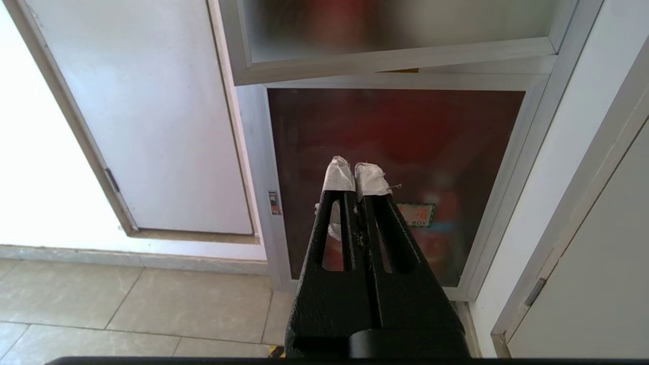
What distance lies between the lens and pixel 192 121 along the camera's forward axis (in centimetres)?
105.0

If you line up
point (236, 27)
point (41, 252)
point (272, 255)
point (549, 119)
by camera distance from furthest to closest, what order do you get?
1. point (41, 252)
2. point (272, 255)
3. point (549, 119)
4. point (236, 27)

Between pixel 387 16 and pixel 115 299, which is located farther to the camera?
pixel 115 299

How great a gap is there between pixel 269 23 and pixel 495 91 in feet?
1.584

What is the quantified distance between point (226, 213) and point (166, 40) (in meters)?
0.644

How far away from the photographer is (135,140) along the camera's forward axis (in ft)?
3.664

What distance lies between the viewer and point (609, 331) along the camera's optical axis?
0.601 m

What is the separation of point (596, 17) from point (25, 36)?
4.523 ft

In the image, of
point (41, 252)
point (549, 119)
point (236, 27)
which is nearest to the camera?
point (236, 27)

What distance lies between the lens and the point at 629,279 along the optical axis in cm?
56.1

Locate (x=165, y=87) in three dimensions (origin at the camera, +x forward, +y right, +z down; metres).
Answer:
(0.989, -0.488, -0.292)

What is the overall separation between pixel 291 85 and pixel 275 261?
0.597 meters

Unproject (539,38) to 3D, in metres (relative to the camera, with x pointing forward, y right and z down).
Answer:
(0.604, 0.401, -0.272)

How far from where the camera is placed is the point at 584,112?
2.002 ft

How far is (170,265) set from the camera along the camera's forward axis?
1.445 metres

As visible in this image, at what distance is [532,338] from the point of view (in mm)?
846

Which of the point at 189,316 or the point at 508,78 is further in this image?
the point at 189,316

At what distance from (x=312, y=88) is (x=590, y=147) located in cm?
55.4

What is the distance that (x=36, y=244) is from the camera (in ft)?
4.862

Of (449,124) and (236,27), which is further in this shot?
(449,124)

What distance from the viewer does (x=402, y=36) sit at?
0.551m

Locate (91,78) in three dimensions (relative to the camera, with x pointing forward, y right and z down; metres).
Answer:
(0.996, -0.722, -0.322)

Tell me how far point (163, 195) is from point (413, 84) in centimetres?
102.4
